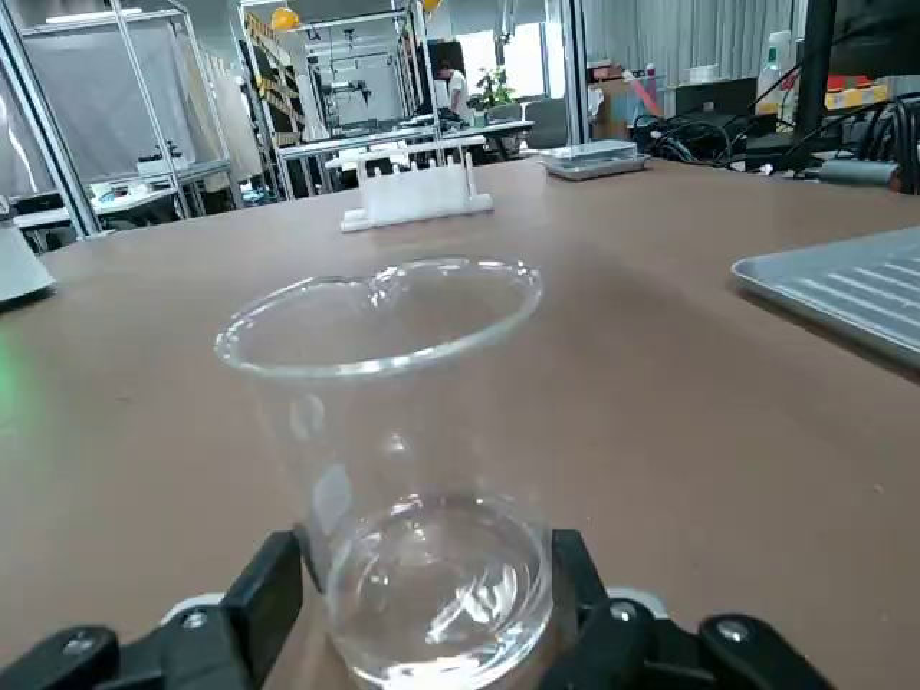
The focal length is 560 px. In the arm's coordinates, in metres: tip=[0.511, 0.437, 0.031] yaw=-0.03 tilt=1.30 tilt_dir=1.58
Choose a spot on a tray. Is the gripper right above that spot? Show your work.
Tray: pixel (854, 286)
Going straight down, the gripper lands at: (431, 542)
Gap right in the picture ~ 0.250 m
Gap up in the picture ~ 0.206 m
Picture right, in the arm's axes = (cos(yaw), sin(yaw)) = (cos(-0.03), sin(-0.03)) = (1.000, -0.030)
Picture up, in the arm's axes = (-sin(yaw), cos(yaw)) = (0.030, 1.000)
Move = gap right * picture right + gap up * picture up = 0.250 * (1.000, -0.030) + 0.206 * (0.030, 1.000) = (0.256, 0.198) m
Target = tip + move = (0.511, 0.437) + (0.256, 0.198) = (0.767, 0.635) m
Distance to move = sqrt(0.256**2 + 0.198**2) = 0.324 m
Lined up (within 0.02 m)? 0.324 >= 0.02, so no
